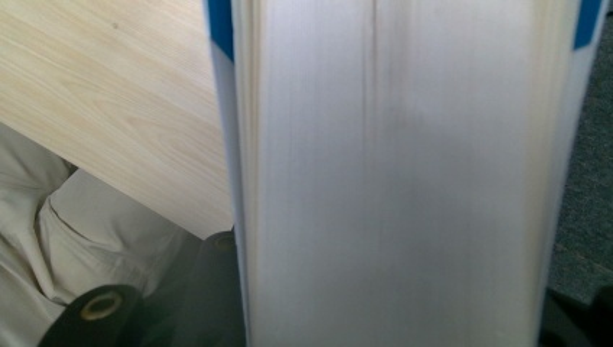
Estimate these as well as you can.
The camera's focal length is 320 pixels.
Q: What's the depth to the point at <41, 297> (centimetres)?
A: 37.5 cm
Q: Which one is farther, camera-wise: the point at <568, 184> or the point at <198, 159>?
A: the point at <568, 184>
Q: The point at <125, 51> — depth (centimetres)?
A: 32.8 cm
